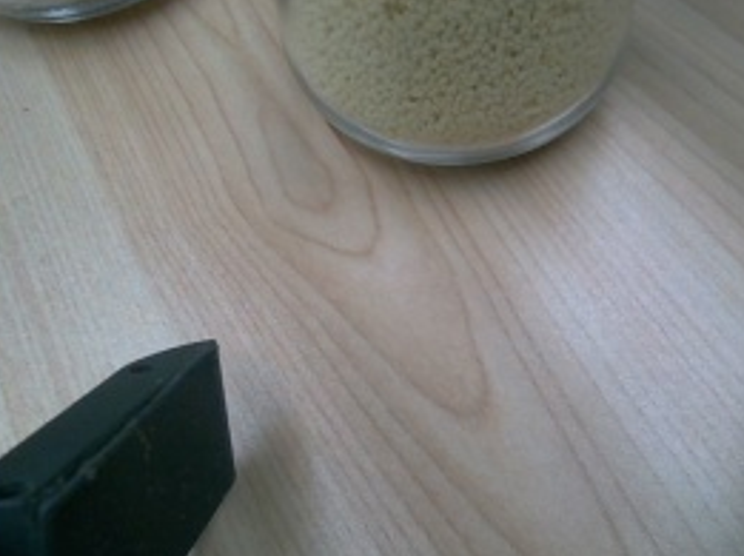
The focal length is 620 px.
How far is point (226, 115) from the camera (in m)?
0.111
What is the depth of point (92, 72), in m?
0.115
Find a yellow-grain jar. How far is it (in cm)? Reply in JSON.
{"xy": [457, 61], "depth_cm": 8.2}
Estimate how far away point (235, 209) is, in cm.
10.1
